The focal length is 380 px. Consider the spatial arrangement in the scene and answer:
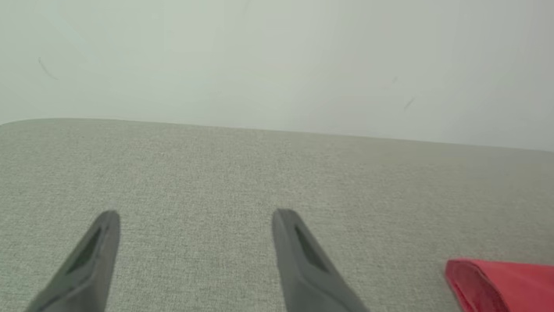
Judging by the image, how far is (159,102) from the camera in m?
0.63

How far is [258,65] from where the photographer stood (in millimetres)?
627

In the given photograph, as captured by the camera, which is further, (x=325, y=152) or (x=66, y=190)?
(x=325, y=152)

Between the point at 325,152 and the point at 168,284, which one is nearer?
the point at 168,284

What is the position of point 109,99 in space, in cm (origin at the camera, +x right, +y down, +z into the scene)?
(-27.6, -9.7, 61.4)

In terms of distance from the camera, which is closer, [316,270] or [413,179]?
[316,270]

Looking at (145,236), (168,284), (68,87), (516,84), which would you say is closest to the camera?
(168,284)

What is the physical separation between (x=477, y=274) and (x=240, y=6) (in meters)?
0.48

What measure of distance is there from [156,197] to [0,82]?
0.49 meters

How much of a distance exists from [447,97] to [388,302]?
517mm

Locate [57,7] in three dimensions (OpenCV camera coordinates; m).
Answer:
(-0.329, -0.229, 0.553)

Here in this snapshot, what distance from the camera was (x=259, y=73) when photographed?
0.63 metres

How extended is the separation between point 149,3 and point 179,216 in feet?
1.36

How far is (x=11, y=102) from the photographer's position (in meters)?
0.59

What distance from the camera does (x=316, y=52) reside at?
631 mm

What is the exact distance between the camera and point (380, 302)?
234 millimetres

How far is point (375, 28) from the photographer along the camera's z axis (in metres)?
0.63

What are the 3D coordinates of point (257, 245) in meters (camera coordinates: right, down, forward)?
(-0.013, 0.061, 0.261)

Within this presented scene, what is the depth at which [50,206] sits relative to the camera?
0.890 feet

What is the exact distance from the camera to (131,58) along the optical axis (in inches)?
23.47

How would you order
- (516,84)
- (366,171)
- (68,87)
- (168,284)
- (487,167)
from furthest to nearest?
(516,84), (68,87), (487,167), (366,171), (168,284)

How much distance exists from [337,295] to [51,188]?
0.29 m

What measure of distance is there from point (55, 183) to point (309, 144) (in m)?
0.27
